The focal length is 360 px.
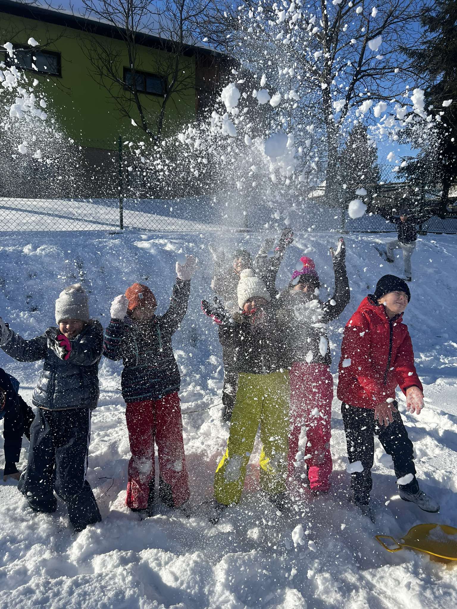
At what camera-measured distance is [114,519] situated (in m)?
2.17

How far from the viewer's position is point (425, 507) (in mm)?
2289

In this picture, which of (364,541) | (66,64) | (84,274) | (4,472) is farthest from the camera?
(66,64)

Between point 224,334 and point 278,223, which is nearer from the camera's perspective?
point 224,334

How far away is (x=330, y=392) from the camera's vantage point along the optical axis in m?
2.55

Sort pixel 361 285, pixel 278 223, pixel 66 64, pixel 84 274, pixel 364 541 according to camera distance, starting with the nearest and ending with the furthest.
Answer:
1. pixel 364 541
2. pixel 84 274
3. pixel 361 285
4. pixel 278 223
5. pixel 66 64

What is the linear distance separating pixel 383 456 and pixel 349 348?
42.0 inches

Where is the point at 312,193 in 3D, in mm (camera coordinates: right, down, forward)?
(2443, -3210, 10391)

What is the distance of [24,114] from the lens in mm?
12562

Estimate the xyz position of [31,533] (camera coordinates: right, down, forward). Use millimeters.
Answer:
(-1122, 1306, 2049)

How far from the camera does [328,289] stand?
22.1ft

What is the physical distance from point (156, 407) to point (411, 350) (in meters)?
1.73

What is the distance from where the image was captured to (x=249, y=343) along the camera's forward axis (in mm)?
2365

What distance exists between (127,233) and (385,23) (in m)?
8.41

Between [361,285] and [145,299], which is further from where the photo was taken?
[361,285]

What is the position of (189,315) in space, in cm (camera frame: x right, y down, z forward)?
(-60, 17, 553)

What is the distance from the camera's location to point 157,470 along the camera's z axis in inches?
104

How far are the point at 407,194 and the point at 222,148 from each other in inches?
228

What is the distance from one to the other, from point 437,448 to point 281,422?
5.04 ft

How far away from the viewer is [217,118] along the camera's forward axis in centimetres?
1420

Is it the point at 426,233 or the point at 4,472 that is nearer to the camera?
the point at 4,472

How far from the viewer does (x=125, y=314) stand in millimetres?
2242

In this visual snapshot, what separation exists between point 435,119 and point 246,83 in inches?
308
